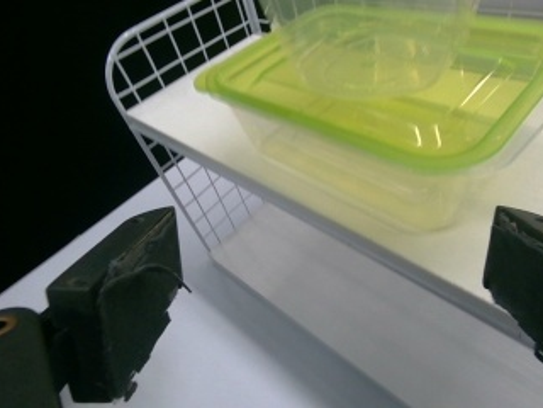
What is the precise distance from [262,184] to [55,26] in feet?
2.915

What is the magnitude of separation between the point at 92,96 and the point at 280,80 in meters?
0.898

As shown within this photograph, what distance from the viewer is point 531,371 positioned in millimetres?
261

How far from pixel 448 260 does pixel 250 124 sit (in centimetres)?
13.1

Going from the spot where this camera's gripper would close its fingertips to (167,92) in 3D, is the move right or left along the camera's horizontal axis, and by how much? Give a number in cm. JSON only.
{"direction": "left", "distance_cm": 10.5}

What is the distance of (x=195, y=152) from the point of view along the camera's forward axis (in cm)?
24.5

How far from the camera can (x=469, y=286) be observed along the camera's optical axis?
0.132m

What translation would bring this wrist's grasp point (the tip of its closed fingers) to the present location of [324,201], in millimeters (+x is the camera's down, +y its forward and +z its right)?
(-8, 70, 9)

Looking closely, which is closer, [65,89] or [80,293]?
[80,293]

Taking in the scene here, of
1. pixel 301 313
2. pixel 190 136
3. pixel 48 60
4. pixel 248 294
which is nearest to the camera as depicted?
pixel 190 136

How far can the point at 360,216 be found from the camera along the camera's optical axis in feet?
0.552

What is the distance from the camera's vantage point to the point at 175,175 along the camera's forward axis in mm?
580

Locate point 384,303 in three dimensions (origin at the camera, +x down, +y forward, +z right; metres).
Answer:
(0.091, 0.331, 0.104)

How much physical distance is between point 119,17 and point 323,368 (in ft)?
3.144

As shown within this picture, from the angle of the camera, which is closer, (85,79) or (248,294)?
(248,294)

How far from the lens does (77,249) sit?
0.525 m

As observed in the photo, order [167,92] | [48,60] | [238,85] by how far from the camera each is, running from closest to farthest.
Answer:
[238,85]
[167,92]
[48,60]

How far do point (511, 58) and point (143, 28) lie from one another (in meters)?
0.265

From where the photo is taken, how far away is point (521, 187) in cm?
15.6

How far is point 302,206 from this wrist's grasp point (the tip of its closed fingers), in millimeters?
73

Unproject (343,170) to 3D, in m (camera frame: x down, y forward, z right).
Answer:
(-0.017, 0.190, 0.038)

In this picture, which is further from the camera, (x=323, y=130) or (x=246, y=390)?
(x=246, y=390)

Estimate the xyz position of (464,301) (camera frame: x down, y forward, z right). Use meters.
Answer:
(0.037, 0.135, 0.074)

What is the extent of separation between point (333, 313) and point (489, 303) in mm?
224

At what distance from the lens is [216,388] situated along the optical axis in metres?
0.340

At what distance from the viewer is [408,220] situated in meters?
0.160

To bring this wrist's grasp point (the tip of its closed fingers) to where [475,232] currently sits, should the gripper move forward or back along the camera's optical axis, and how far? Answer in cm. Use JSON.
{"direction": "forward", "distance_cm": 3.6}
